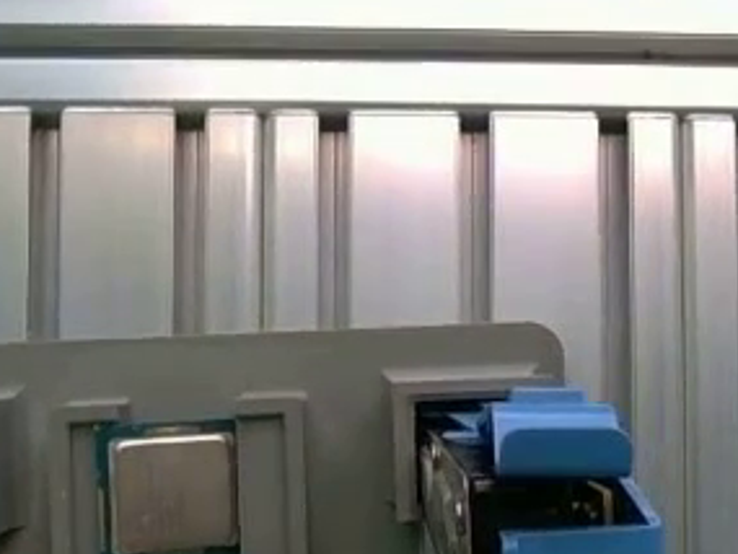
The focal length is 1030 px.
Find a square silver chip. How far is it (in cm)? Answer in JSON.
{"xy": [167, 475], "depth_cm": 25.9}
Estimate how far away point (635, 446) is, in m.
0.285
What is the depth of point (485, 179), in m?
0.288
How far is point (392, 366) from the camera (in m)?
0.274
